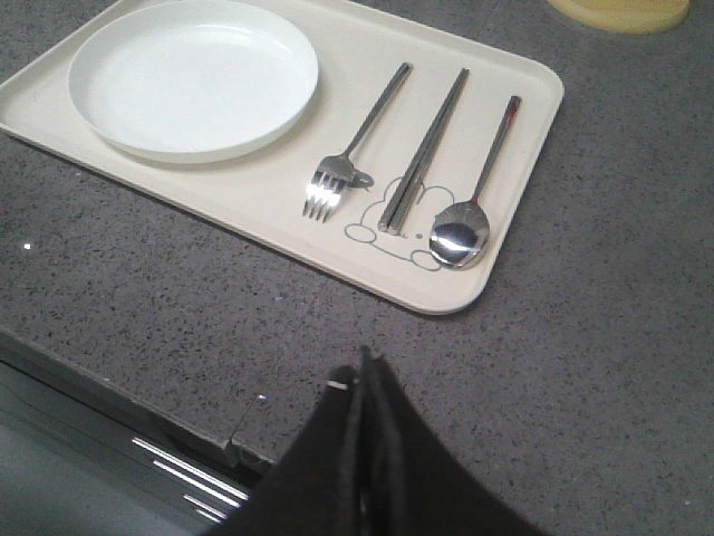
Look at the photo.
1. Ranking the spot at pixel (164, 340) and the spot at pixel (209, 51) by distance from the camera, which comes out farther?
The spot at pixel (209, 51), by depth.
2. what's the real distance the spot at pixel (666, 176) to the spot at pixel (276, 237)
Best guess: 11.4 in.
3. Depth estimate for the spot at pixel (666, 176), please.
Approximately 16.0 in.
